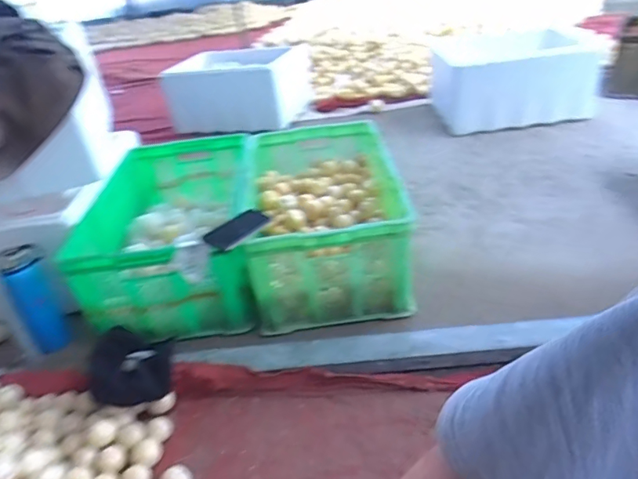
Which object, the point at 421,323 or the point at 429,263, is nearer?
the point at 421,323

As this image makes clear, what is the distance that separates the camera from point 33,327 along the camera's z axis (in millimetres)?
1147

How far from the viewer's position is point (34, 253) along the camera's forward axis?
111.9 centimetres

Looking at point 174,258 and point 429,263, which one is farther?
point 429,263

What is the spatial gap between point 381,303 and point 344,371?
22.5 cm

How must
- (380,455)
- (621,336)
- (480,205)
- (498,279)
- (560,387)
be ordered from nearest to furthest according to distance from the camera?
1. (621,336)
2. (560,387)
3. (380,455)
4. (498,279)
5. (480,205)

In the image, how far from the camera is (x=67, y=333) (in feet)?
4.02

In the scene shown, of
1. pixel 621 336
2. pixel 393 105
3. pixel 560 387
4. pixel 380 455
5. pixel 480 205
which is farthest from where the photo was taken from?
pixel 393 105

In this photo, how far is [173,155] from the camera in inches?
59.58

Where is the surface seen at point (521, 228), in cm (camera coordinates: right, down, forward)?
(60.3, -3.3, 142.4)

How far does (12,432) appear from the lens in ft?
3.06

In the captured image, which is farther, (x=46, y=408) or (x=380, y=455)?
(x=46, y=408)

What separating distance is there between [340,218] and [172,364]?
1.733 feet

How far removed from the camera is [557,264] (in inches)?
50.01

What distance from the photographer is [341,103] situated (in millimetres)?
2449

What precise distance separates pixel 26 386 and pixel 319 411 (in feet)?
2.05

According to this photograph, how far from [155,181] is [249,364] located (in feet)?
2.67

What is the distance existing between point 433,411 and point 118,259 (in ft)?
2.39

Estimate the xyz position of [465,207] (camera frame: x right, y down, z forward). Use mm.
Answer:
(479, -106, 1572)

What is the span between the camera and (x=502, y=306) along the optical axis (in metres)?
1.17

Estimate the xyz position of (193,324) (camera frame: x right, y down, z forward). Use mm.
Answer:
(-298, 203, 1166)

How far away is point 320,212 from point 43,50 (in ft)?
2.33

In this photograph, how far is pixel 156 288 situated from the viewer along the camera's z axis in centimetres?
111.1
